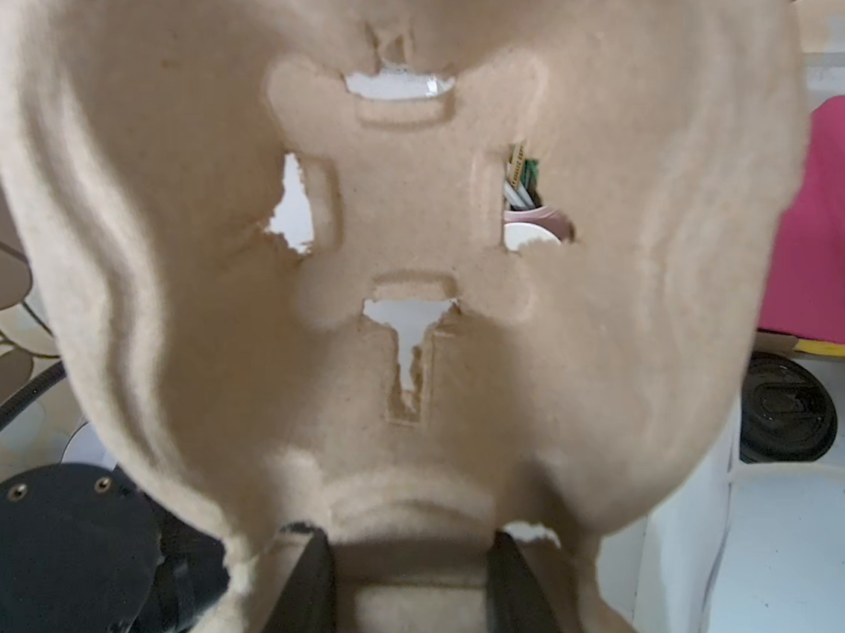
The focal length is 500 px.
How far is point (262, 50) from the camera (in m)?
0.08
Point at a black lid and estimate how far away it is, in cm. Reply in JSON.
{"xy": [790, 413], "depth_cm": 40.2}
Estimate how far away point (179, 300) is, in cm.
7.9
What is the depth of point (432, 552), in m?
0.08
